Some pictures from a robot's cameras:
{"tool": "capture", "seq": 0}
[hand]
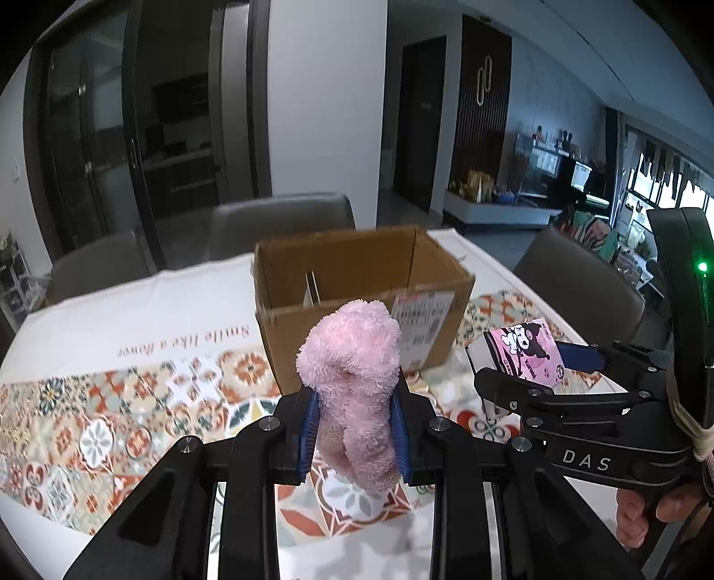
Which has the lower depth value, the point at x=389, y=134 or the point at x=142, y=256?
That's the point at x=142, y=256.
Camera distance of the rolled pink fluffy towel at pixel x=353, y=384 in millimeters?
Its depth is about 96 mm.
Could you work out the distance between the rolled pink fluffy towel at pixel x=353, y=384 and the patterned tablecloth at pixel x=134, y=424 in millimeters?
It comes to 378 mm.
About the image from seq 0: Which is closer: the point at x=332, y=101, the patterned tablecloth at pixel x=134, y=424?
The patterned tablecloth at pixel x=134, y=424 is nearer the lens.
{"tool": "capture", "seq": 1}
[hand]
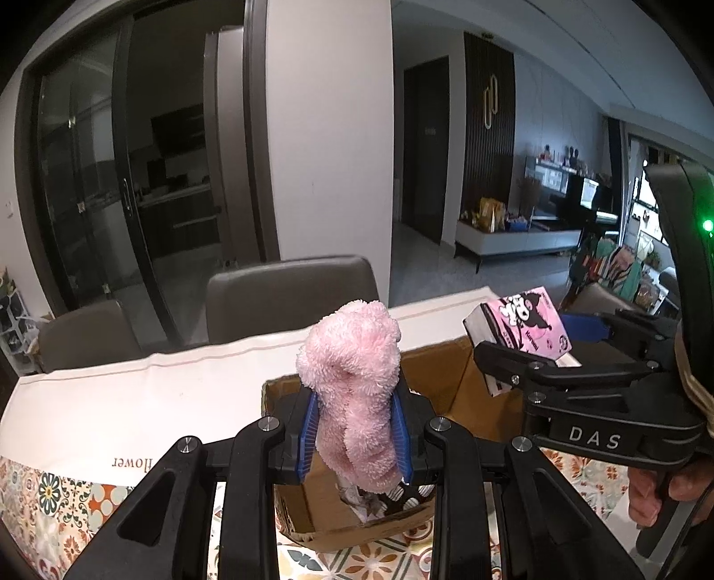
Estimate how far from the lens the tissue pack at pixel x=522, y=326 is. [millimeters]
That's 137 mm.
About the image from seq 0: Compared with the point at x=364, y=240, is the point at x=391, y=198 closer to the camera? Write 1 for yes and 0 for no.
0
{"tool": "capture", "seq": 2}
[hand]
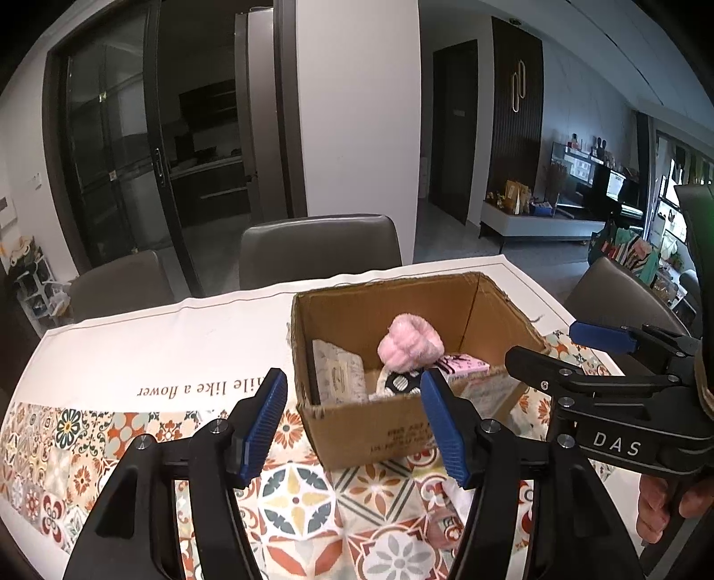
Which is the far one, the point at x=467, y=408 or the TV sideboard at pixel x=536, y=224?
The TV sideboard at pixel x=536, y=224 is more distant.
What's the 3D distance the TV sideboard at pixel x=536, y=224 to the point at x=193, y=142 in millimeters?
Straight line: 3971 mm.
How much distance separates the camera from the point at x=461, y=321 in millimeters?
Approximately 362 mm.
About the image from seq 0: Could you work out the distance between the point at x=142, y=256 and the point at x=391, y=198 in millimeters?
They're about 3177 mm apart.
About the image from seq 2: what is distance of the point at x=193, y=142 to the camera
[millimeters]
It's 2583 mm away.
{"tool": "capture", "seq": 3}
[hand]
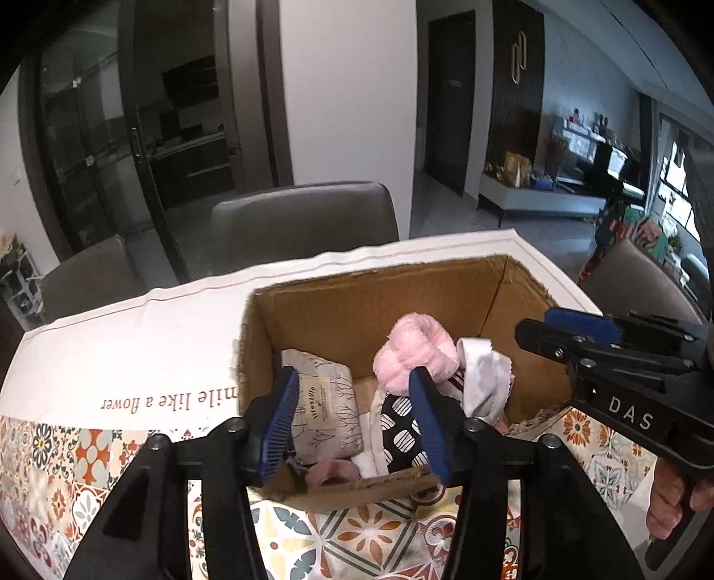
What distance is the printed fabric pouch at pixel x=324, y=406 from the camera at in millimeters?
The camera is 228 mm from the printed fabric pouch at pixel x=324, y=406.
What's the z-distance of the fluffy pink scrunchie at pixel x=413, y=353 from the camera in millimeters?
Approximately 193 mm.
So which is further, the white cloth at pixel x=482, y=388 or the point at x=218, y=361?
I think the point at x=218, y=361.
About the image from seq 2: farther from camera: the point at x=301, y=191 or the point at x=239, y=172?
The point at x=239, y=172 is more distant.
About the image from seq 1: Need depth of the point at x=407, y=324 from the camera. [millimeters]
About 553 mm from the camera.
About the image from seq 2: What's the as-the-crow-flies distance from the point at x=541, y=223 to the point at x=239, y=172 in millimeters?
About 3220 mm.
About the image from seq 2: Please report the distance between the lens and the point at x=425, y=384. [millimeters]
Its depth is about 113 mm.
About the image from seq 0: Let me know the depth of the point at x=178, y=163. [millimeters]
About 2379 mm from the camera.
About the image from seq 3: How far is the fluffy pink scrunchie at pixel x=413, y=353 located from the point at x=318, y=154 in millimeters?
It's about 1154 mm.
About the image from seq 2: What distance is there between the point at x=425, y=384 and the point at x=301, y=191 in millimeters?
That's roughly 1295 mm.
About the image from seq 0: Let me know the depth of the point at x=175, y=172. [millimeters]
Depth: 2434 mm.
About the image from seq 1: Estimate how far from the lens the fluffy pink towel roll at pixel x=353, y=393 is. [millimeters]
100 mm from the camera.
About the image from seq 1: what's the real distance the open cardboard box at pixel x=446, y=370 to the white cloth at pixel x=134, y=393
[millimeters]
Estimated: 534 mm.
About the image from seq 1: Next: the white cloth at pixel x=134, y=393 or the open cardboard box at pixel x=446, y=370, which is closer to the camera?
The open cardboard box is nearer.
